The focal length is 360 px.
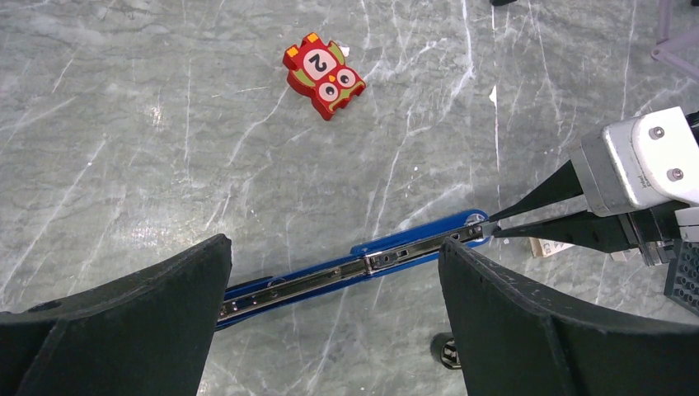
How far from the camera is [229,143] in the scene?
306 millimetres

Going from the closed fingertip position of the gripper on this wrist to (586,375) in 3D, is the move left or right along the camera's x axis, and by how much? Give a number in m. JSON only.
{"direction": "right", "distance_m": 0.046}

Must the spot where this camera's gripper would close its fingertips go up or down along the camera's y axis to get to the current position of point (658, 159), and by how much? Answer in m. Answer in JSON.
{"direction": "up", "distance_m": 0.035}

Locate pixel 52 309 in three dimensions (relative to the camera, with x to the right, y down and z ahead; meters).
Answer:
(-0.062, 0.023, 0.073)

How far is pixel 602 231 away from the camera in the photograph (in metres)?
0.217

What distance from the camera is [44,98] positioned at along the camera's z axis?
0.883 ft

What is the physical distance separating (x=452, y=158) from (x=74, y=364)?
1.164 feet

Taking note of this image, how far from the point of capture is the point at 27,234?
0.836ft

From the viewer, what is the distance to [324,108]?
32.1 centimetres

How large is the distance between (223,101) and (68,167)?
0.128 meters

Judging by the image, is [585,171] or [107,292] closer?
[107,292]

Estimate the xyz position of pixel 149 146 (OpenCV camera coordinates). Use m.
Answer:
(-0.162, -0.044, 0.287)

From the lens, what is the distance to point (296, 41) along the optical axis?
13.30 inches

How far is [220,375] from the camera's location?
11.02 inches

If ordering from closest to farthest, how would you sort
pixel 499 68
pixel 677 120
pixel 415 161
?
1. pixel 677 120
2. pixel 415 161
3. pixel 499 68

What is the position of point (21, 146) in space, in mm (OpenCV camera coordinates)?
(-242, -40, 260)

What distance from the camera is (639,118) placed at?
16.4 cm

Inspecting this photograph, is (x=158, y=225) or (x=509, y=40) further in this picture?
(x=509, y=40)

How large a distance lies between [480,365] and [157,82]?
313 mm

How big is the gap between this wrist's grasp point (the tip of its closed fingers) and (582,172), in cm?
13.1

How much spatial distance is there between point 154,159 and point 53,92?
87mm

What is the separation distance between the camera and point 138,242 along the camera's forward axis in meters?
0.275

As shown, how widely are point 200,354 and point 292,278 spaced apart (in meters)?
0.164

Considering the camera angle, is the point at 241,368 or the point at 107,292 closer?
the point at 107,292

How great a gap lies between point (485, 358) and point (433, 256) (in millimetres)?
230

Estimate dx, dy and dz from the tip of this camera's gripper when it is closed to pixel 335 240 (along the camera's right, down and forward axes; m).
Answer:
(-0.006, 0.019, 0.174)

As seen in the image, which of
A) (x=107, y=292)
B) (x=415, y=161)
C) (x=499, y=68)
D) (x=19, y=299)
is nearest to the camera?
(x=107, y=292)
